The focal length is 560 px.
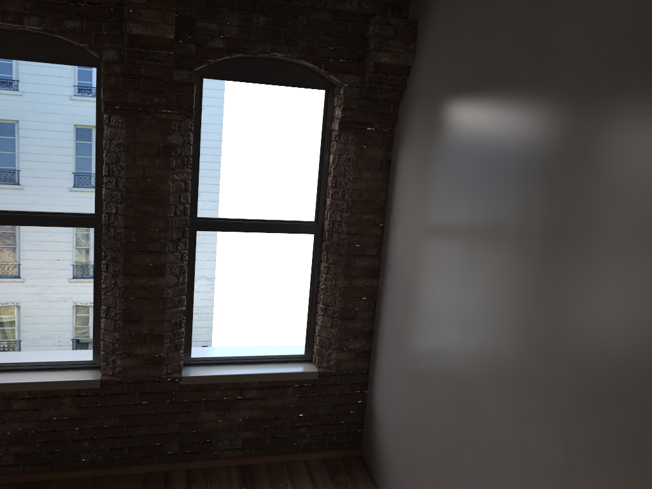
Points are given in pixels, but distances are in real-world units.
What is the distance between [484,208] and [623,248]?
884 mm

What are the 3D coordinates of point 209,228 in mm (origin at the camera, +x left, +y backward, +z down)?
(788, -3823, 67)

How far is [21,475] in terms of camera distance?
3665 mm

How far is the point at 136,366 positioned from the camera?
372cm

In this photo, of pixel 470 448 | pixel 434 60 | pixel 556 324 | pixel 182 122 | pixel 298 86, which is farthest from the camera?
pixel 298 86

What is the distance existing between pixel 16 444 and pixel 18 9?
8.76 ft

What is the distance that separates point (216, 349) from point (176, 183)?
1.25 meters

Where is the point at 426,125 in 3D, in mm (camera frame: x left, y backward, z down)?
(-600, -3355, -555)

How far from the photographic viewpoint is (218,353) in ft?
13.2

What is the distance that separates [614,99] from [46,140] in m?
3.14

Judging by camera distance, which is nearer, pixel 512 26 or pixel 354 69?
pixel 512 26

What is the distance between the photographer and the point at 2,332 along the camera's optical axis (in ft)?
11.9

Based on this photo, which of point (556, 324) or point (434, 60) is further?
point (434, 60)

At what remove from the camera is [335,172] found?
387 cm

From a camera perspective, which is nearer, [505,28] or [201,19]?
[505,28]

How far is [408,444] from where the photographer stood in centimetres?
345

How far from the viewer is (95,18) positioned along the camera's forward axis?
3231 millimetres

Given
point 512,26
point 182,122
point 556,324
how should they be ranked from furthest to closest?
point 182,122 > point 512,26 > point 556,324

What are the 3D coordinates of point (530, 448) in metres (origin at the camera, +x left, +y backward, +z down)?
(-0.83, -2.30, 0.94)

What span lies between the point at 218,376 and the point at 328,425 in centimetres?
92

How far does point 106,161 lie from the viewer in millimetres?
3491

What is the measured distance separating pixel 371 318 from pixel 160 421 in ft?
5.31

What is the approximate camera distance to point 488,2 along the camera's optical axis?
2735 millimetres
